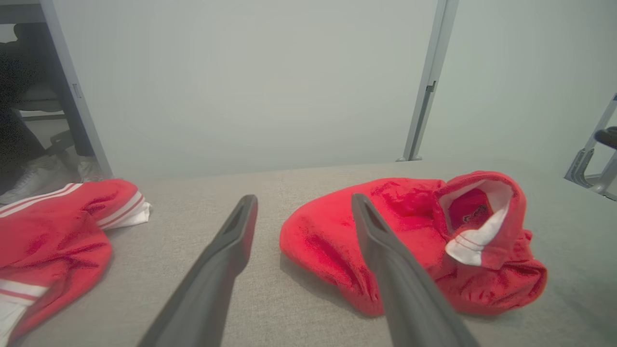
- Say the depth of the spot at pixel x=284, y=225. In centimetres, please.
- About 25.1 centimetres
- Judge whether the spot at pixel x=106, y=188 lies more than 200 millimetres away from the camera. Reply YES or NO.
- YES
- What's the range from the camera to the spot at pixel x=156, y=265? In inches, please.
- About 9.9 inches
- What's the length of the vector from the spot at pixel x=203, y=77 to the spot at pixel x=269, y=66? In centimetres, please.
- About 17.3 centimetres
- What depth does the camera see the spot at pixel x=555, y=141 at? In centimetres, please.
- About 96.6 centimetres
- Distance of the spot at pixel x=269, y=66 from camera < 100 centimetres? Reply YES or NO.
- YES
